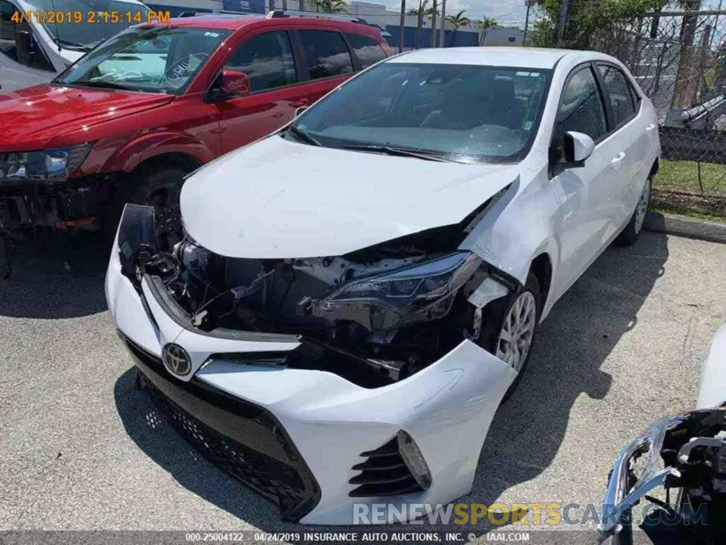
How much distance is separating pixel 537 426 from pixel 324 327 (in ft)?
4.33

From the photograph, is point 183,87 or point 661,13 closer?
point 183,87

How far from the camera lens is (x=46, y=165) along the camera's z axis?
4.02 metres

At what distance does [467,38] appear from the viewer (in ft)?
224

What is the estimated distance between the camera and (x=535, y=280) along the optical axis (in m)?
3.07

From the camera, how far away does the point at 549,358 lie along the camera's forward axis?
368 cm

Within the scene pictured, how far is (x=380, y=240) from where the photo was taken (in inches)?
95.1

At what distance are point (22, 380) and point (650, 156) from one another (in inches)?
193

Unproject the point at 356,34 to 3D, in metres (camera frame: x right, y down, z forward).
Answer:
(-0.07, -2.68, 6.87)

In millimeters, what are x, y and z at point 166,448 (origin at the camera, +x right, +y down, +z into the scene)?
(-907, 815, 2816)

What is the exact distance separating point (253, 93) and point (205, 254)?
2.93 meters

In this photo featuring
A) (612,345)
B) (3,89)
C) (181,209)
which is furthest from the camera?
(3,89)

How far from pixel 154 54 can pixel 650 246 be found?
4.85 meters

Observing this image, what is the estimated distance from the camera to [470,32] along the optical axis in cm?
7088

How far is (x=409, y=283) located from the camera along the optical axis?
92.9 inches

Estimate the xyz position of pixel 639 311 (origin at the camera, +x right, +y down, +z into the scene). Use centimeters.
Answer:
(198, 28, 435)

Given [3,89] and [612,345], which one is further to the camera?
[3,89]

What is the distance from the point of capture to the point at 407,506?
7.46 ft

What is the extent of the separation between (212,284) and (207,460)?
2.49 ft

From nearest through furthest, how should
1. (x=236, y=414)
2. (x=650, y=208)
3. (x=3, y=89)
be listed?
(x=236, y=414) < (x=650, y=208) < (x=3, y=89)

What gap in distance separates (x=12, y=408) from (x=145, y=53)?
11.6ft

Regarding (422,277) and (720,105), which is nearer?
(422,277)

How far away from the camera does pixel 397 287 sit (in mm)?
2359
